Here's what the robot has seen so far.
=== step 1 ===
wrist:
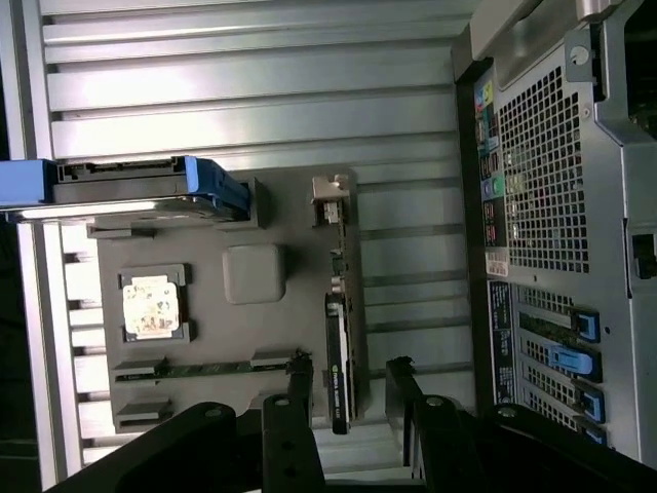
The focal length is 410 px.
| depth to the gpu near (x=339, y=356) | 26.3 cm |
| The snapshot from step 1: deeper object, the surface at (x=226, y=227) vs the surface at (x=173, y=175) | The surface at (x=226, y=227) |
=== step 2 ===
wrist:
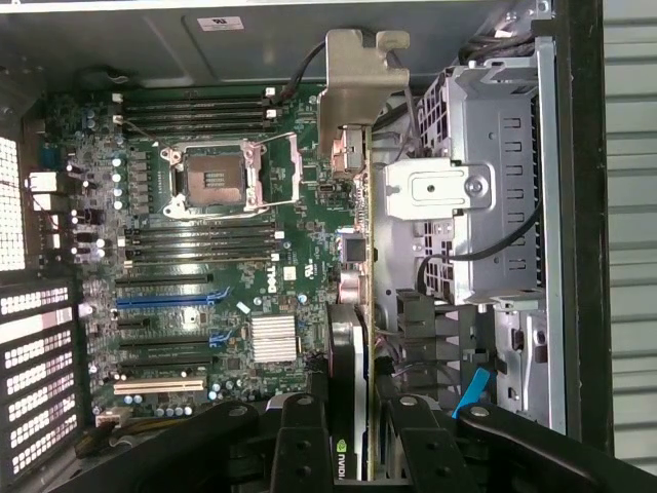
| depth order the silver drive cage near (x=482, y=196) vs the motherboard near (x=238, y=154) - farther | The motherboard |
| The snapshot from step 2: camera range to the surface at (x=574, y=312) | 25.9 cm |
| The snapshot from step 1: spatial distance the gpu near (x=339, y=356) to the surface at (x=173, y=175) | 15.1 cm |
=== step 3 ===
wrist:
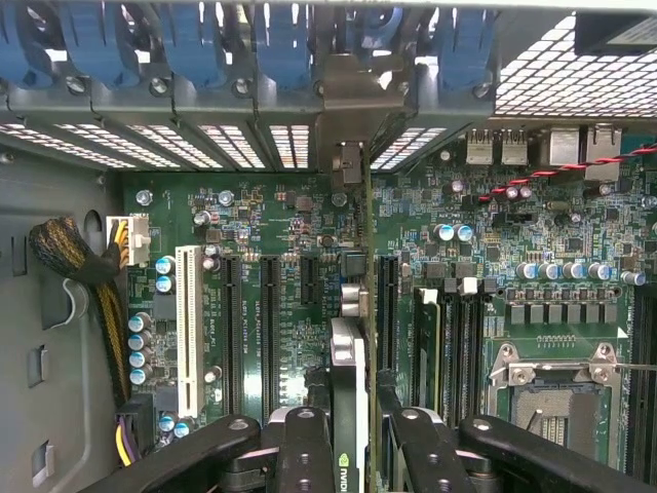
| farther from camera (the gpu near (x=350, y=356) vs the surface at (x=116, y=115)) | The gpu near (x=350, y=356) |
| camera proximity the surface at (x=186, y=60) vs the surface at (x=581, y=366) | The surface at (x=186, y=60) |
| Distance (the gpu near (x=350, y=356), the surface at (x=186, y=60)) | 9.9 cm |
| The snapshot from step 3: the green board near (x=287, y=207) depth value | 21.1 cm |
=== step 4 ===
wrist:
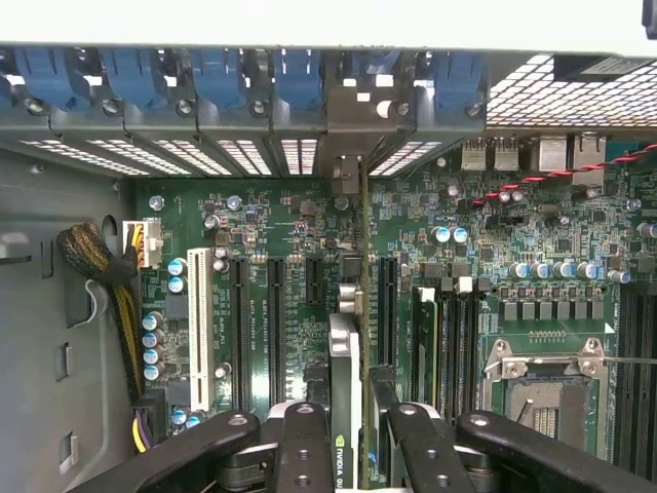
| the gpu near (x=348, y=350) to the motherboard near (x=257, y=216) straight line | 10.1 cm |
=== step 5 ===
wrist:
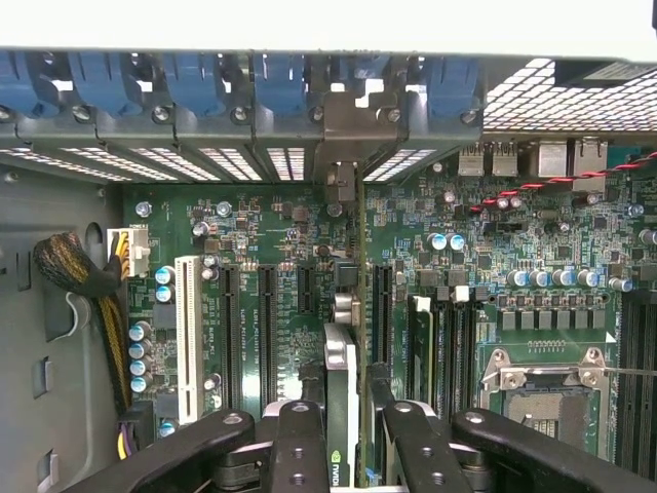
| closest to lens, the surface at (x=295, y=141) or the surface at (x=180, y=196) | The surface at (x=295, y=141) |
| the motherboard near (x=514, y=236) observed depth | 22.3 cm |
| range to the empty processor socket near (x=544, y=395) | 22.6 cm |
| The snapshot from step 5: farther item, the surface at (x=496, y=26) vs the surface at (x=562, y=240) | The surface at (x=562, y=240) |
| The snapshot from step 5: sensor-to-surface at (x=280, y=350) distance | 21.9 cm |
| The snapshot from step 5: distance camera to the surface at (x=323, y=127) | 10.6 cm |
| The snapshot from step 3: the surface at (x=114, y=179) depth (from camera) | 20.4 cm |
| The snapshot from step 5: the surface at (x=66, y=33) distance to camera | 6.4 cm |
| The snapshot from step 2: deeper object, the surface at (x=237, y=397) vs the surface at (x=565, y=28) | The surface at (x=237, y=397) |
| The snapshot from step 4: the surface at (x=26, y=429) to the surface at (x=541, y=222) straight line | 25.8 cm |
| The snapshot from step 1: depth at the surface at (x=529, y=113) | 24.7 cm |
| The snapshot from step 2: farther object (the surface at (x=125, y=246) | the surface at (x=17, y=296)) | The surface at (x=125, y=246) |
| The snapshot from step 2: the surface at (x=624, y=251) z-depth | 42.2 cm |
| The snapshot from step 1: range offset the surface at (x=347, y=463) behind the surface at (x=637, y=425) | 16.7 cm |
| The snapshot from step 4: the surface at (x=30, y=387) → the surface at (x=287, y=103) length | 13.5 cm |
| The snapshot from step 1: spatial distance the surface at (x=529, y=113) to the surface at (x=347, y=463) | 30.5 cm |
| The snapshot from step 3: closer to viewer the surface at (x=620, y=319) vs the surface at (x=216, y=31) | The surface at (x=216, y=31) |
